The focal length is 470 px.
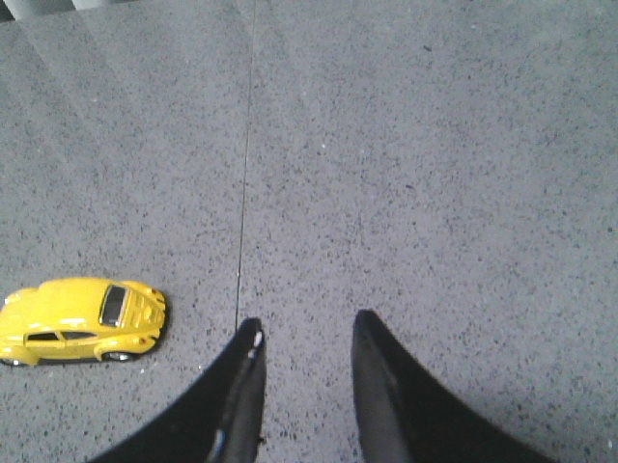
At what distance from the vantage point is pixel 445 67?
42.7 centimetres

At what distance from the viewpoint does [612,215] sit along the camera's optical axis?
30.7cm

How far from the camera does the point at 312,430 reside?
251mm

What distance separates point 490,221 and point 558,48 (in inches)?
8.21

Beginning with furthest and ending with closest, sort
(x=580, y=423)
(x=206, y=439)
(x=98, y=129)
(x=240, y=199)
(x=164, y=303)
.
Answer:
(x=98, y=129) → (x=240, y=199) → (x=164, y=303) → (x=580, y=423) → (x=206, y=439)

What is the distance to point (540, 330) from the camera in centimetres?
26.7

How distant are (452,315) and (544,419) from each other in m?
0.068

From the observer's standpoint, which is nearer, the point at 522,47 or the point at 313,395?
the point at 313,395

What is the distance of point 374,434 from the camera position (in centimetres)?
9.1

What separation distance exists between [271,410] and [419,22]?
1.287 ft

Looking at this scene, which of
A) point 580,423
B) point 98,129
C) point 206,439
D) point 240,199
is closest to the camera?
point 206,439

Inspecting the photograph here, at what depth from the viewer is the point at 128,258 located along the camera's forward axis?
340mm

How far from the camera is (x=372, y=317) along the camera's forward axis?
11.1 cm

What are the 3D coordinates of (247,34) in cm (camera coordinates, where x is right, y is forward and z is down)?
(-6.2, 50.8, -19.8)

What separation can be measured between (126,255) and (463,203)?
0.241 metres

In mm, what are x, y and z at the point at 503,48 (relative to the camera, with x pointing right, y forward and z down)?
(178, 431, -154)

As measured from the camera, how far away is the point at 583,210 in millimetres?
312

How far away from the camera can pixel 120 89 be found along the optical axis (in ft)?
1.560

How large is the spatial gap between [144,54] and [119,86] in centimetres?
5.5

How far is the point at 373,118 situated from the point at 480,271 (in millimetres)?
164

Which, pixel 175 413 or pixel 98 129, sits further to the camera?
pixel 98 129

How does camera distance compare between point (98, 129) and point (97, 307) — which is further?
point (98, 129)

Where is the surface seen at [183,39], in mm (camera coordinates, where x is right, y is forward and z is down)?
(-133, 520, -197)
